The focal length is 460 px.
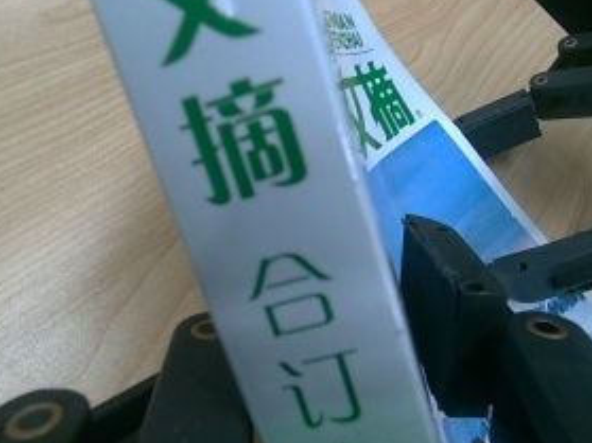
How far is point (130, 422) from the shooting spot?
68 millimetres

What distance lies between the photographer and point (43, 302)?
13.3 centimetres

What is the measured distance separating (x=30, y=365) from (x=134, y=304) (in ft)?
0.103

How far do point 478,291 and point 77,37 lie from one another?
0.168 metres

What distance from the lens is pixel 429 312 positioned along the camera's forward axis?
0.082m

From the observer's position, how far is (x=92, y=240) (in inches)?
5.70

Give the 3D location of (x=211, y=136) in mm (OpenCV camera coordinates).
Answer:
(-8, -8, 46)

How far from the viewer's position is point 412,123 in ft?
0.614

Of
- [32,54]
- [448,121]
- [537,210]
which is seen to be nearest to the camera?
[32,54]

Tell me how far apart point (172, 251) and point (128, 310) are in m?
0.024

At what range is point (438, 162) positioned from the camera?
190 millimetres

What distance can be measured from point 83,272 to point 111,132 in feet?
0.168

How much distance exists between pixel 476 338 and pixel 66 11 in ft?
0.595

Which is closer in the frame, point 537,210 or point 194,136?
point 194,136

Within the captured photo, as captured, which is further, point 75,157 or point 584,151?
point 584,151

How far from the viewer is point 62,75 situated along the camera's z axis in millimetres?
163

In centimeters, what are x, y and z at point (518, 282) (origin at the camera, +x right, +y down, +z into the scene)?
(7.8, 2.1, 15.8)

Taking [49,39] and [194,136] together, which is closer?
[194,136]

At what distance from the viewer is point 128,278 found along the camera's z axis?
0.144 m

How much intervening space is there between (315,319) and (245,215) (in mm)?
14

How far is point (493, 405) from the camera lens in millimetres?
74

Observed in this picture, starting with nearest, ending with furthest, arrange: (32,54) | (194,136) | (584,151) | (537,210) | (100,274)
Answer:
(194,136) → (100,274) → (32,54) → (537,210) → (584,151)

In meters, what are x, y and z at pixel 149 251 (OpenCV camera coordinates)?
(-0.048, 0.010, 0.150)
